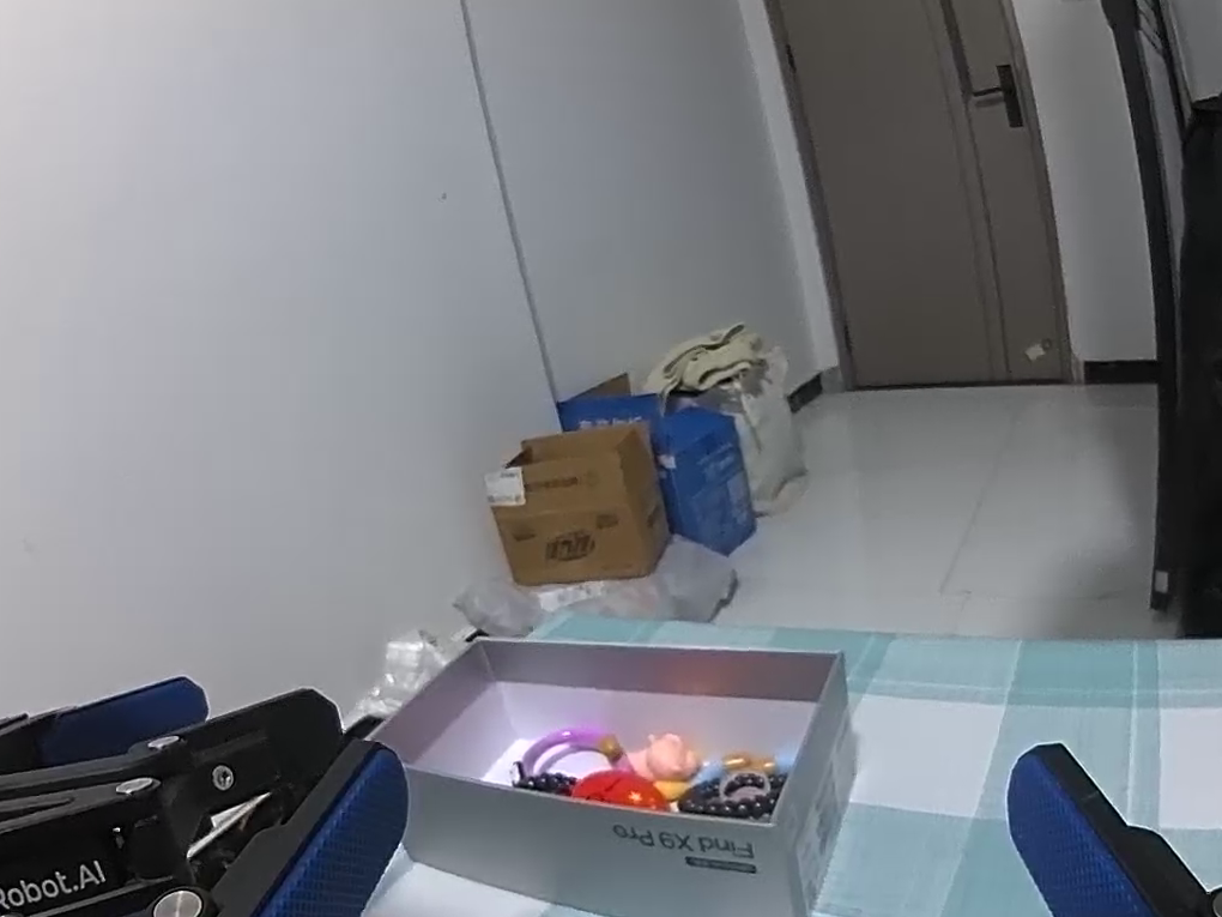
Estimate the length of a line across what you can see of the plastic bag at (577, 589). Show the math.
Actual span ≈ 50.0 cm
Endpoints: (457, 599), (735, 576)
Span in the image = √((735 - 457)² + (599 - 576)²) = 279 px
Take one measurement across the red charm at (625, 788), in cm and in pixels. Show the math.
Actual span ≈ 3.5 cm
Endpoints: (577, 782), (662, 793)
Span in the image = √((662 - 577)² + (793 - 782)²) = 86 px
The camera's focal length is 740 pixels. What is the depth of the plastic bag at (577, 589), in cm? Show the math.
Distance = focal length × actual span / span in the image = 740 × 50.0 / 279 = 132.6 cm
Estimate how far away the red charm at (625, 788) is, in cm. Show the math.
Distance = focal length × actual span / span in the image = 740 × 3.5 / 86 = 30.1 cm
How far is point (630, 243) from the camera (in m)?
1.666
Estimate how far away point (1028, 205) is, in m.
2.057
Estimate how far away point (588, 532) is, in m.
1.218
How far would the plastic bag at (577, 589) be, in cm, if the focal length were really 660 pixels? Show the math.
Distance = focal length × actual span / span in the image = 660 × 50.0 / 279 = 118.3 cm
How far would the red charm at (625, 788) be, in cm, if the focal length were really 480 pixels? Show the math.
Distance = focal length × actual span / span in the image = 480 × 3.5 / 86 = 19.5 cm
